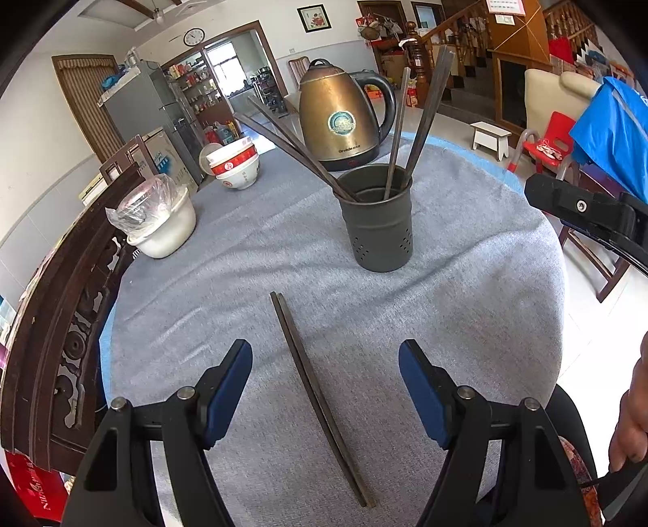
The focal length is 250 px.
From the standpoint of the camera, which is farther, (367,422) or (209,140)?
(209,140)

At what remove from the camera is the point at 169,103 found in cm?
190.2

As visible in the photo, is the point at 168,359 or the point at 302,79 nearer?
the point at 168,359

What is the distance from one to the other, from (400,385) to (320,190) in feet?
1.175

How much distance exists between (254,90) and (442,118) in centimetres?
343.3

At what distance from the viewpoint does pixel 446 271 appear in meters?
0.249

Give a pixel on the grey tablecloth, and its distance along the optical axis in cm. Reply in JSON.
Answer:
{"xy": [466, 292], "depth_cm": 23.4}

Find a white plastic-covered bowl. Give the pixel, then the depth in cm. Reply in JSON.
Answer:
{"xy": [162, 216], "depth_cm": 40.2}

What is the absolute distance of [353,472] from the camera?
158 millimetres

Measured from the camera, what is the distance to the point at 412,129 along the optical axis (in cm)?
197.3

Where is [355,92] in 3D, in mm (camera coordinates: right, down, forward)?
(61, -356, 375)

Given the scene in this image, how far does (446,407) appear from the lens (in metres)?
0.064

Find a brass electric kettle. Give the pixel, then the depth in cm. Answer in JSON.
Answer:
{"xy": [344, 115], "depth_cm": 38.7}

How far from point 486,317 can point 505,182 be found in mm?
258

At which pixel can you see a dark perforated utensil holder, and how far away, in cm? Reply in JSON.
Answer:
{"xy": [376, 220], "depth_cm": 22.5}

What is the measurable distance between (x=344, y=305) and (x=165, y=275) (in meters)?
0.371

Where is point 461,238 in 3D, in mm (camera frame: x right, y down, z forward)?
(178, -51, 283)

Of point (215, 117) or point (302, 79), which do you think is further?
point (215, 117)

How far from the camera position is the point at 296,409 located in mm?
211

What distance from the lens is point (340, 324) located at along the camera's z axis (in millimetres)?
255

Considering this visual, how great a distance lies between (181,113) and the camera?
223.3 centimetres
